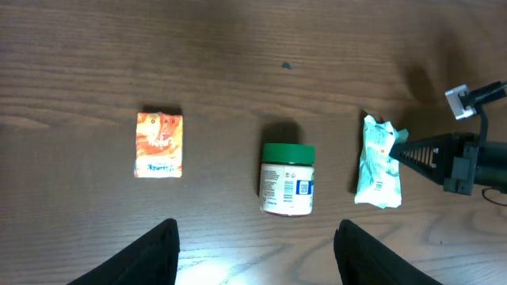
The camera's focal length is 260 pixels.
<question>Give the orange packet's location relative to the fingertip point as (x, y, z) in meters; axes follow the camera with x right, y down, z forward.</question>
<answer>-0.110, -0.048, 0.203</answer>
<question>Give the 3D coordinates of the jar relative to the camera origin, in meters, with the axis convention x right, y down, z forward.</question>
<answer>0.035, 0.058, 0.295</answer>
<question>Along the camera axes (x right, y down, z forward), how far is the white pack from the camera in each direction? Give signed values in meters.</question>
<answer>0.182, 0.068, 0.378</answer>
